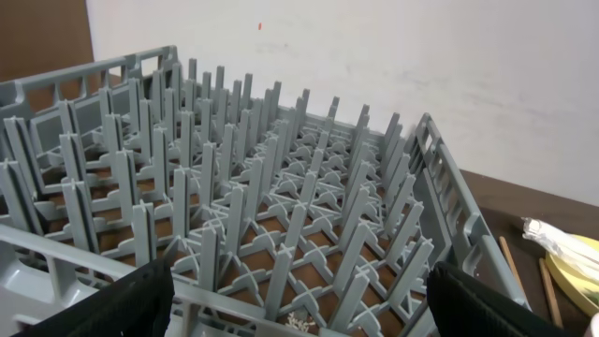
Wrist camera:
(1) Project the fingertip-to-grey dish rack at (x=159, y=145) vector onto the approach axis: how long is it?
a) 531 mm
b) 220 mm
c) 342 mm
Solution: b
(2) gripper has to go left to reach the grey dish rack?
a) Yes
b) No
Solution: a
